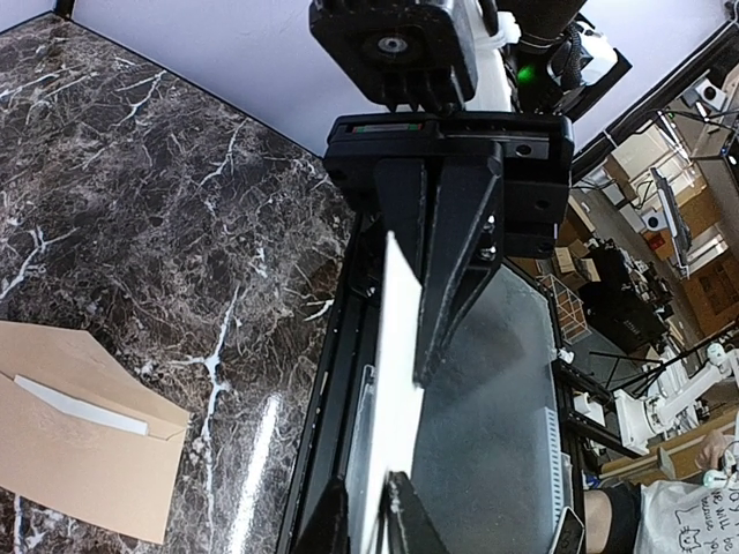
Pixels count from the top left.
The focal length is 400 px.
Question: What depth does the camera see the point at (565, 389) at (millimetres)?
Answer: About 727 millimeters.

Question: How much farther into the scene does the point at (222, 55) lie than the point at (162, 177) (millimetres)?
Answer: About 139 millimeters.

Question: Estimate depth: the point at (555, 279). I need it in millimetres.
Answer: About 3000 millimeters.

